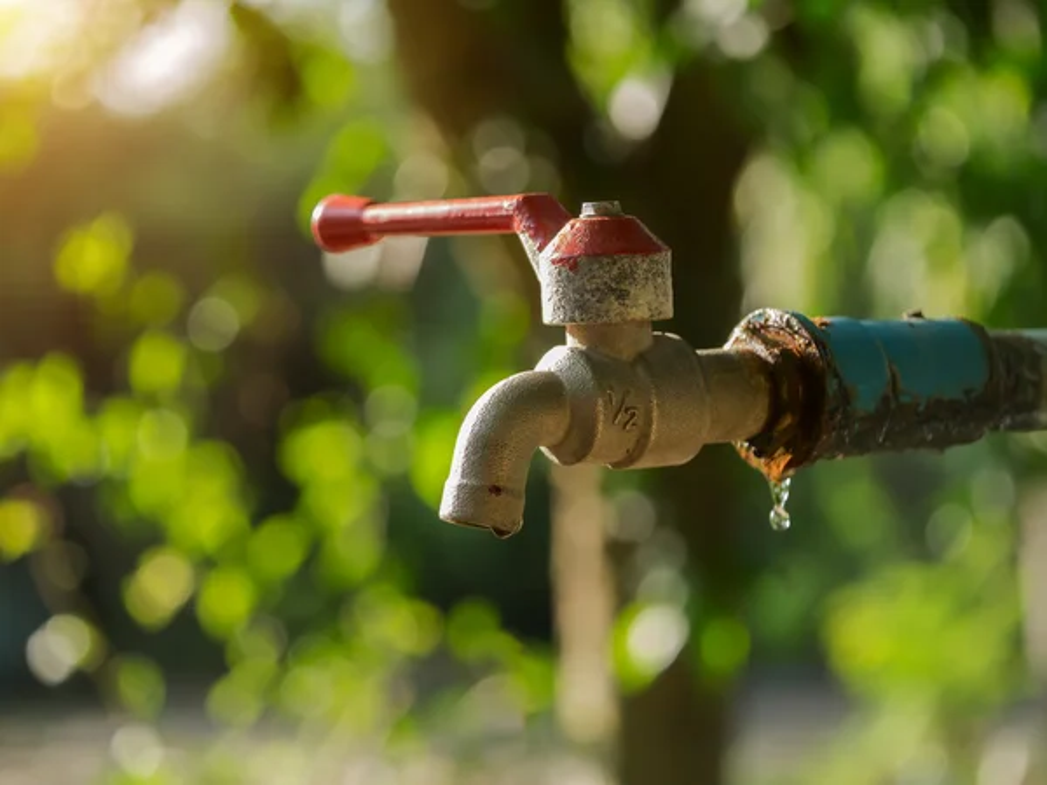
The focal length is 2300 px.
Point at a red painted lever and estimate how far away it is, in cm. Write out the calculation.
Pixel: (435, 218)
Edges: (313, 222), (569, 215)
Size in pixels = sqrt((569 - 313)^2 + (222 - 215)^2) = 256 px
Actual size: about 6.0 cm
Depth = focal length * actual size / size in pixels = 2300 * 6.0 / 256 = 53.9 cm
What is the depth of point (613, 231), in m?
0.513
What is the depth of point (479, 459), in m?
0.499
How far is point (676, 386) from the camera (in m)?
0.534
